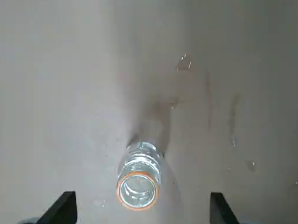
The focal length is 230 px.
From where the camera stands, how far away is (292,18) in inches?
11.33

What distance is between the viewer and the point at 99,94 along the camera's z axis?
31.3cm

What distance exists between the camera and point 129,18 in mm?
297

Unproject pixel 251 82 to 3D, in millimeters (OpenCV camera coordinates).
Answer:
(138, -39, 302)

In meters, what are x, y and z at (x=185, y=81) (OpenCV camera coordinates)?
(0.049, -0.041, 0.306)

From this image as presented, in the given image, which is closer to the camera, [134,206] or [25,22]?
[134,206]

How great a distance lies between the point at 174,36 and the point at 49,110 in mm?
198

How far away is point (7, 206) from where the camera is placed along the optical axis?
34.6cm

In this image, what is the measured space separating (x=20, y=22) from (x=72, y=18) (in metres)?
0.07

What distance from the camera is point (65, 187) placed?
1.106ft

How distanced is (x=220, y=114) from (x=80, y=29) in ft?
0.71

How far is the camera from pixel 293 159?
315 millimetres

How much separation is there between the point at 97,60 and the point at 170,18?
11.0 centimetres

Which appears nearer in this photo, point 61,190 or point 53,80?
point 53,80

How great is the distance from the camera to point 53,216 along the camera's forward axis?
0.11 m

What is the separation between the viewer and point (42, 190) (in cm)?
33.9

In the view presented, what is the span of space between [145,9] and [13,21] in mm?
172

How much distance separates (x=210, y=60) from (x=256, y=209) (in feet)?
0.76

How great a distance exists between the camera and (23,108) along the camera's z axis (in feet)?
1.05

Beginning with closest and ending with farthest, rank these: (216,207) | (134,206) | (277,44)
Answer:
(216,207) < (134,206) < (277,44)

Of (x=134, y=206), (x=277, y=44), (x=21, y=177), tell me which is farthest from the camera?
(x=21, y=177)

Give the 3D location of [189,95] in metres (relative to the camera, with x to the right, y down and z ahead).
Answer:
(0.056, -0.022, 0.308)

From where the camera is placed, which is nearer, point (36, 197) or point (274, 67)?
point (274, 67)
